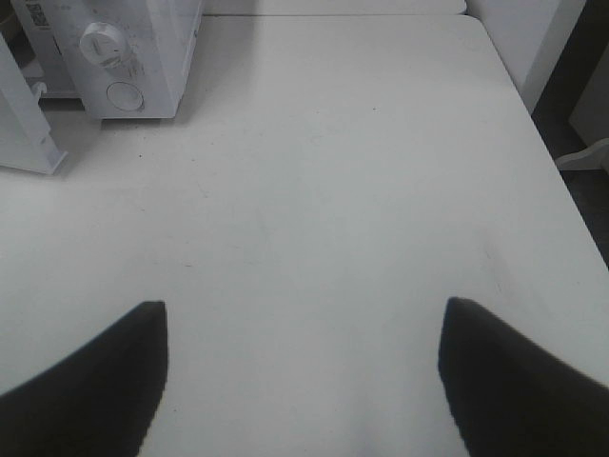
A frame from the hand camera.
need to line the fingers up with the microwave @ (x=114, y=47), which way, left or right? left
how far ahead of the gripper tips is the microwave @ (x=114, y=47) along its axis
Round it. 35 centimetres
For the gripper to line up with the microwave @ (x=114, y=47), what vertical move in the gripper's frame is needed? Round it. up by 5 centimetres
